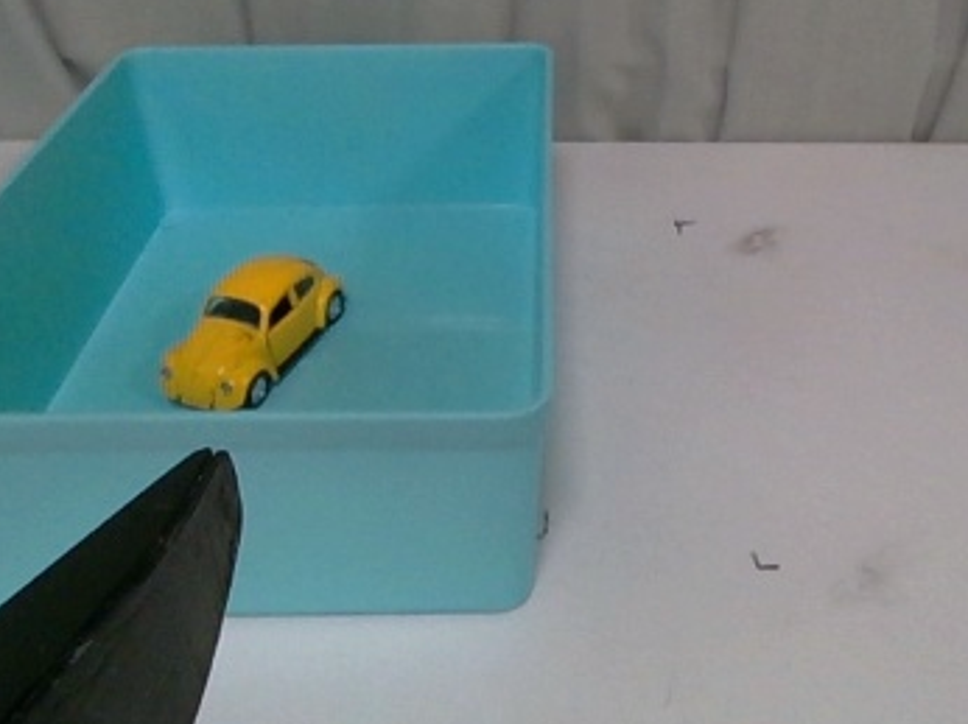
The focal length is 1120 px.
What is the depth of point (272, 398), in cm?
50.3
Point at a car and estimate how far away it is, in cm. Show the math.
Pixel: (264, 317)
Endpoints: (207, 296), (286, 368)
Size in the image = sqrt((286 - 207)**2 + (368 - 296)**2) = 107 px
Physical size ~ 4.7 cm
Depth = focal length * physical size / size in the image = 1120 * 4.7 / 107 = 49.2 cm
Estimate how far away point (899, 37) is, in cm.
64.5
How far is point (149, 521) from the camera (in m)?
0.09
